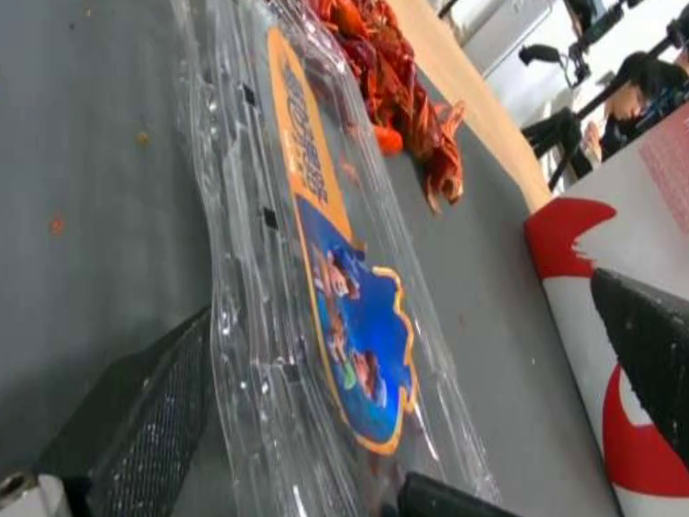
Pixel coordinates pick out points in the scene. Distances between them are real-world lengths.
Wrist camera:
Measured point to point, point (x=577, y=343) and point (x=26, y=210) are 0.476 metres apart.
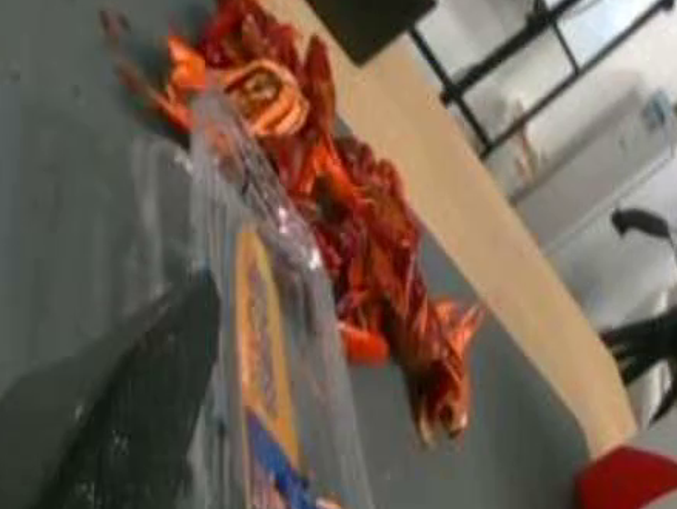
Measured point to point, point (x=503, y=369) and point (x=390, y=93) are 0.215 metres apart.
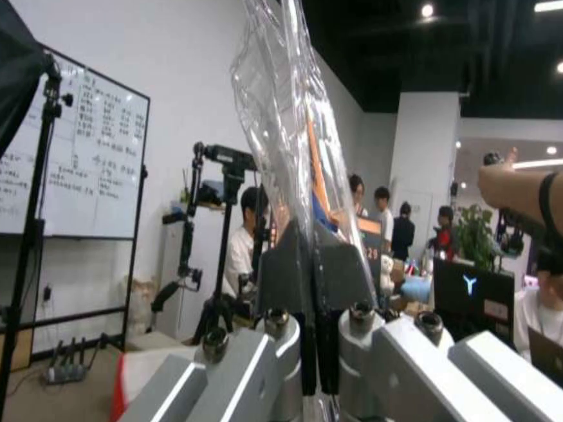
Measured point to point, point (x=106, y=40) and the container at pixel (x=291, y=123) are 2.571 metres apart.
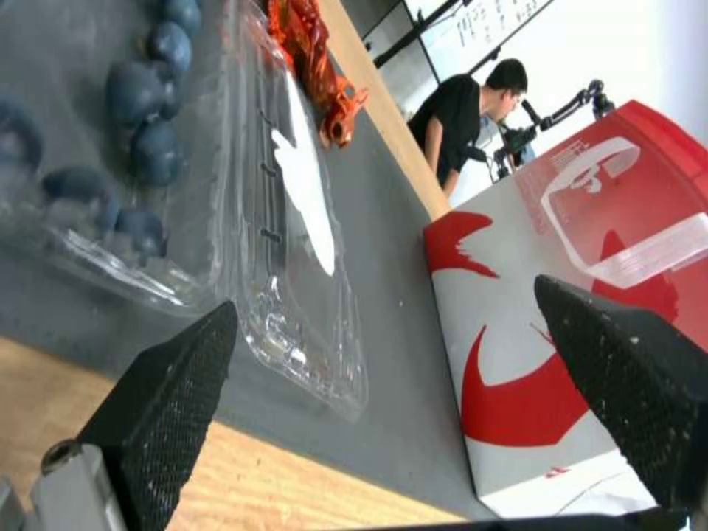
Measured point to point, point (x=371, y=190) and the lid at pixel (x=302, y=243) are 0.192 metres apart.
